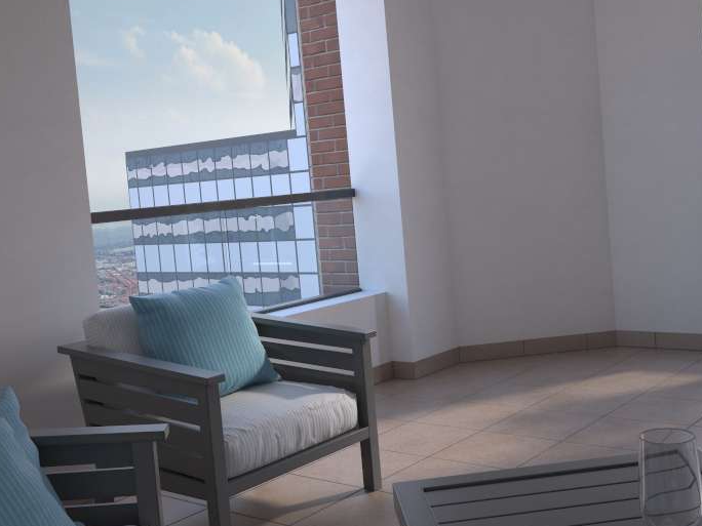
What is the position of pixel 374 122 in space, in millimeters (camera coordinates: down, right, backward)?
(-793, 131, -5109)

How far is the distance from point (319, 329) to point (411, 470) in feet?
2.22

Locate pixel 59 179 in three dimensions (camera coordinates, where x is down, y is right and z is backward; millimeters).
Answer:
(-315, -1100, -3493)

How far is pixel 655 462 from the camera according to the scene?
1255 millimetres

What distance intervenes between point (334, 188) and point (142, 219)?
1.47 meters

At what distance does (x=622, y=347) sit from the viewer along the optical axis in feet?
18.1

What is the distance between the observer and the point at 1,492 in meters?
1.89

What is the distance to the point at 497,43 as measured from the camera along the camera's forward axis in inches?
210

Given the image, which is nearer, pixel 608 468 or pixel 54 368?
pixel 608 468

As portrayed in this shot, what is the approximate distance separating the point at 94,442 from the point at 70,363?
4.66ft

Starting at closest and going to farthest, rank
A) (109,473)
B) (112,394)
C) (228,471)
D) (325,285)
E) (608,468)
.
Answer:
(608,468) → (109,473) → (228,471) → (112,394) → (325,285)

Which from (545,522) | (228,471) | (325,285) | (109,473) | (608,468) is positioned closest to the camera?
(545,522)

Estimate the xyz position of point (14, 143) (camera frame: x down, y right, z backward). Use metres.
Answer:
(-0.44, -1.22, -3.36)

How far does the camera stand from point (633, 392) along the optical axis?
4.43 m

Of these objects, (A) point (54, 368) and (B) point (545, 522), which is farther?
(A) point (54, 368)

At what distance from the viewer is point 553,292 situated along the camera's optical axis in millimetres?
5485

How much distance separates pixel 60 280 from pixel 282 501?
1176 mm

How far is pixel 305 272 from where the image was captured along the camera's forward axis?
4.99 m

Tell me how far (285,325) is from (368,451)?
0.59 m

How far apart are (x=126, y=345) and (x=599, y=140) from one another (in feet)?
10.9

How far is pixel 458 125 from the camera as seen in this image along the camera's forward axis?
211 inches

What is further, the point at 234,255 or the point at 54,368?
the point at 234,255

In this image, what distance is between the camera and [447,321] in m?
5.40
